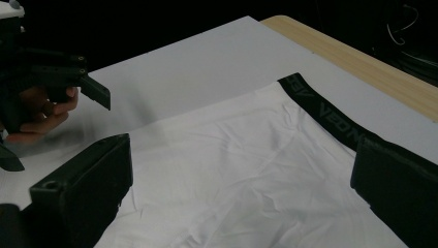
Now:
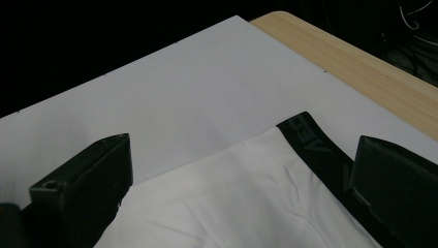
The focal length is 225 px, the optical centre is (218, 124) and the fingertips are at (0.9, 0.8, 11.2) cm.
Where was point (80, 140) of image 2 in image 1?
[133, 92]
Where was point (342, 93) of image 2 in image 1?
[324, 65]
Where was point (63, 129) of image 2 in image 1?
[120, 86]
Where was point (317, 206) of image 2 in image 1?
[303, 124]
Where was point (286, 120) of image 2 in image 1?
[284, 78]
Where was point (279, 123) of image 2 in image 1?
[279, 79]
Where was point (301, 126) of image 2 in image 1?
[293, 81]
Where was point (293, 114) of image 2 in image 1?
[289, 74]
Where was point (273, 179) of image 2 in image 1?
[274, 110]
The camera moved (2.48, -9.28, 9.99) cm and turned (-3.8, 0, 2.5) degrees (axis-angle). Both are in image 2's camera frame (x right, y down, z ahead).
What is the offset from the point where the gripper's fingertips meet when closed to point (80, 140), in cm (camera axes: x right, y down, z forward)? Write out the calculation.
Same point in image 1: (133, 92)
Lens distortion: small
Corrected for the turn = (133, 92) rotated by (3.8, 0, -2.5) degrees = (130, 80)
Disparity in y = 80 - 140 = -60 px
Pixels from centre = 80 - 124 = -44 px
Depth = (focal length · move down - pixels from centre · move ahead) / disparity = (225 · (-9.28) - (-44) · 9.99) / (-60) = (-2088 - (-439.56)) / (-60) = -1648.44 / (-60) = 27.5 cm
Right of the camera = (x - centre x) · depth / focal length = (80 - 218) · 27.5 / 225 = -16.9 cm
Down from the camera = (y - centre y) · depth / focal length = (140 - 124) · 27.5 / 225 = 2.0 cm
Offset = (right, down, depth) - fingertips = (-16.9, 2.0, 27.5) - (0.9, 0.8, 11.2) = (-17.8, 1.2, 16.3) cm
Between the fingers? no
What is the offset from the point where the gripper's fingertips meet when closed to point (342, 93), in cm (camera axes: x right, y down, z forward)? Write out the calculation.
Same point in image 1: (324, 65)
Lens distortion: small
Corrected for the turn = (324, 65) rotated by (3.8, 0, -2.5) degrees = (323, 44)
Disparity in y = 44 - 93 = -49 px
Pixels from centre = 44 - 124 = -80 px
Depth = (focal length · move down - pixels from centre · move ahead) / disparity = (225 · (-9.28) - (-80) · 9.99) / (-49) = (-2088 - (-799.2)) / (-49) = -1288.8 / (-49) = 26.3 cm
Right of the camera = (x - centre x) · depth / focal length = (342 - 218) · 26.3 / 225 = 14.5 cm
Down from the camera = (y - centre y) · depth / focal length = (93 - 124) · 26.3 / 225 = -3.6 cm
Offset = (right, down, depth) - fingertips = (14.5, -3.6, 26.3) - (0.9, 0.8, 11.2) = (13.6, -4.4, 15.1) cm
Between the fingers? no
